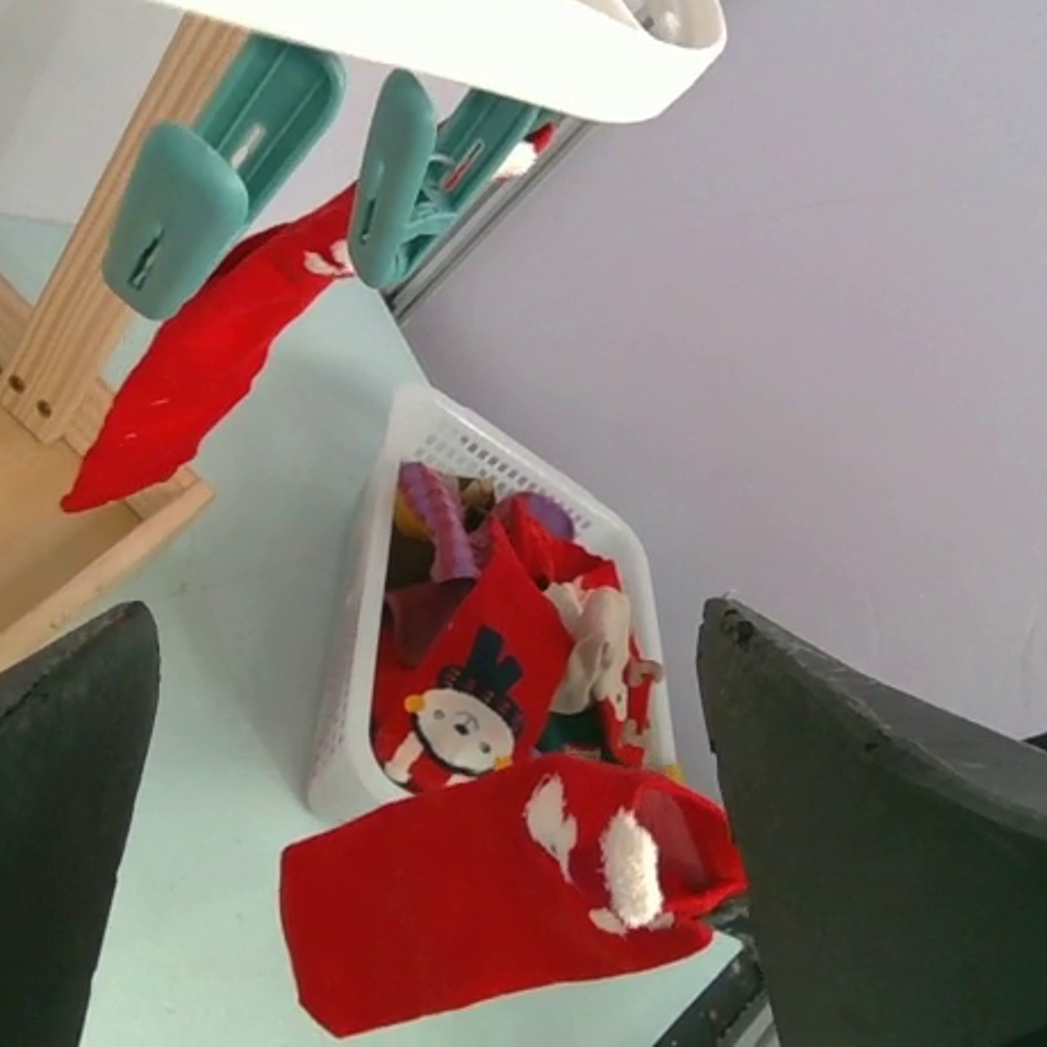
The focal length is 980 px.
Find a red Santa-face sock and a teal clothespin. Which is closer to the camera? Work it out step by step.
Red Santa-face sock: at (536, 877), depth ≈ 30.9 cm
Teal clothespin: at (422, 199), depth ≈ 19.2 cm
Comparison: 19.2 < 30.9
Closer to the camera: teal clothespin
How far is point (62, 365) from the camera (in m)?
0.570
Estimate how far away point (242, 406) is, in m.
0.754
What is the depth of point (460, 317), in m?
1.002
